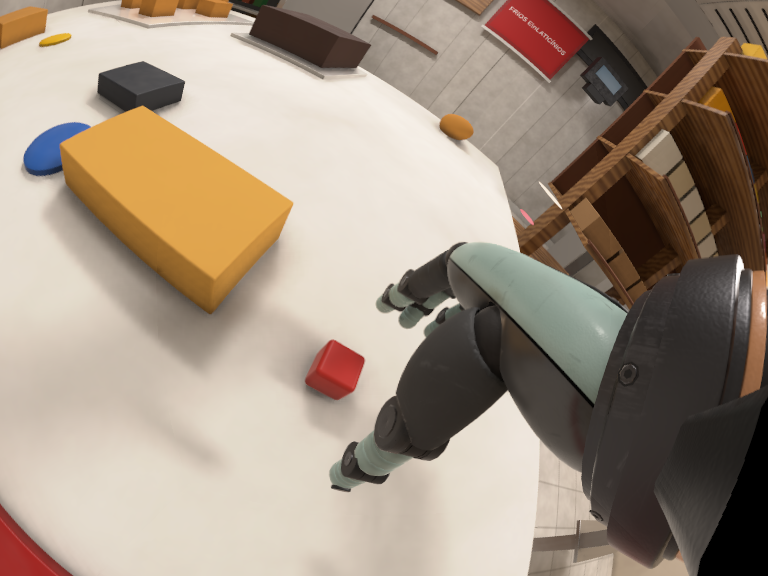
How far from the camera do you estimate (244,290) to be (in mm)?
221

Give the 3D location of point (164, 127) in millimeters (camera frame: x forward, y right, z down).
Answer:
(197, -217, -159)

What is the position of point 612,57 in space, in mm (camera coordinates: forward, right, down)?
(1962, 2851, -2876)

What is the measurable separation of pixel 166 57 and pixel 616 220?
206.2 cm

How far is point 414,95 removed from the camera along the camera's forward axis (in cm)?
325.8

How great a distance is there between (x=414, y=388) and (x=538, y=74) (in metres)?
4.179

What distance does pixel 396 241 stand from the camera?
0.375 m

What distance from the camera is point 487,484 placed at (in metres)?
0.236

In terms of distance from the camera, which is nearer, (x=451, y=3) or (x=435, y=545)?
(x=435, y=545)

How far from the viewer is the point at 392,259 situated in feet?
1.146

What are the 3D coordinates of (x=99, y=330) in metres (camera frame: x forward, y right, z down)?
(0.132, -0.200, 0.030)

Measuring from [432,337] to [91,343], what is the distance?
221 mm

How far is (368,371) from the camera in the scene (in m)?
0.245

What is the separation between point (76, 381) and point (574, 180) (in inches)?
70.97

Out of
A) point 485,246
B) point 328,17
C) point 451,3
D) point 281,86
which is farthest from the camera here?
point 451,3

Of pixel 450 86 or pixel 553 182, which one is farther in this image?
pixel 450 86

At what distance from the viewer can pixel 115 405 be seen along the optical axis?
0.118 m

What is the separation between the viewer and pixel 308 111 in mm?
469

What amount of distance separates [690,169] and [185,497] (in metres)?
2.188

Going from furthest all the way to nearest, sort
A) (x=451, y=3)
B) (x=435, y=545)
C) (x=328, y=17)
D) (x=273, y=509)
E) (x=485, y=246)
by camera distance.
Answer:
1. (x=451, y=3)
2. (x=328, y=17)
3. (x=435, y=545)
4. (x=273, y=509)
5. (x=485, y=246)

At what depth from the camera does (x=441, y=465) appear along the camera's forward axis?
22.6 centimetres

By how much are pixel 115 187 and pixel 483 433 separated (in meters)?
0.409

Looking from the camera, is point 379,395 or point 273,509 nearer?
point 273,509
